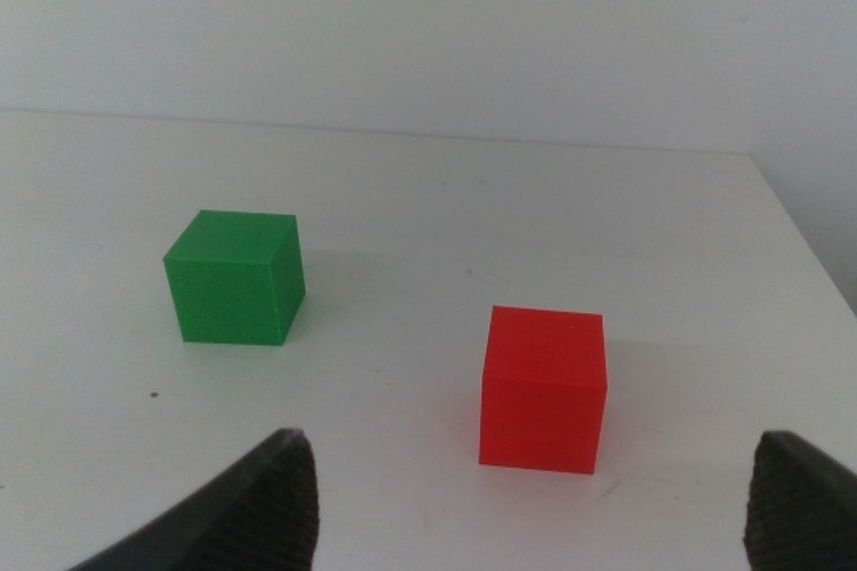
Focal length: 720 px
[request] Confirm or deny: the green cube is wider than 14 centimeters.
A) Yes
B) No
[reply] B)
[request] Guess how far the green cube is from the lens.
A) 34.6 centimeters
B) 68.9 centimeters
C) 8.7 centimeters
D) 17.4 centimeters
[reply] A)
